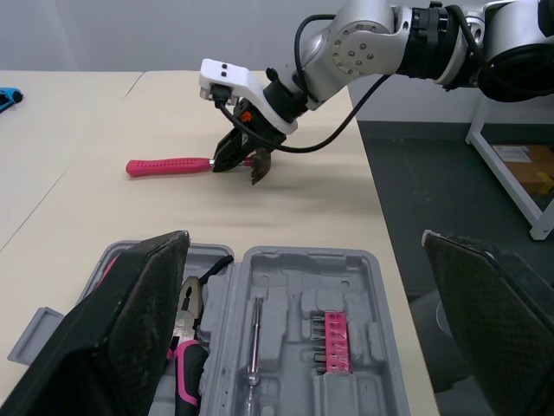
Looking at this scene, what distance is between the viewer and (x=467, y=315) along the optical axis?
0.260 ft

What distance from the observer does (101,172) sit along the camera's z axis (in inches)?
16.73

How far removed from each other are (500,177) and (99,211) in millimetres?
1558

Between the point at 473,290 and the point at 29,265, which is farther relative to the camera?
the point at 29,265

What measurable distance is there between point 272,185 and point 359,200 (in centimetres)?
10.1

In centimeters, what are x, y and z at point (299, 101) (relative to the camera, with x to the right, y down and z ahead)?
(2.2, -11.2, 34.7)

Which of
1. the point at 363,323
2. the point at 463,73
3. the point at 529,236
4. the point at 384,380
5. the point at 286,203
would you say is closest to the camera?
the point at 384,380

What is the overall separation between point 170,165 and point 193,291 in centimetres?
19.0

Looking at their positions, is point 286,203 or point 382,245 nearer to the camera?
point 382,245

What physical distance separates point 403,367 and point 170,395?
0.166 m

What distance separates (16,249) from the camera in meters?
0.337

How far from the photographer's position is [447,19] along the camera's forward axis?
28.3 centimetres

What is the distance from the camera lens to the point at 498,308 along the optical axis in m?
0.069

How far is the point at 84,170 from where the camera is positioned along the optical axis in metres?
0.430

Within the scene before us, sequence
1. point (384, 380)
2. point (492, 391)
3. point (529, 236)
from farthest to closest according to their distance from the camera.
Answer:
point (529, 236) > point (384, 380) > point (492, 391)

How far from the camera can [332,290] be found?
0.917 ft

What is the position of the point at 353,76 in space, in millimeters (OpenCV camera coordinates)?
(71, -128, 322)

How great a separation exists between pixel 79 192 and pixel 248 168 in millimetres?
203

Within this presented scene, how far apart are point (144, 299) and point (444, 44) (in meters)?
0.318

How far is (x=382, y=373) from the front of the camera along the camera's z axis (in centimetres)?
24.0

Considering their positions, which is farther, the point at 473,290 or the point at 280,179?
the point at 280,179

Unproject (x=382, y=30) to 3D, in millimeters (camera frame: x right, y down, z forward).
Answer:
(87, -152, 283)

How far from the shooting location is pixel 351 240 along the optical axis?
338 mm
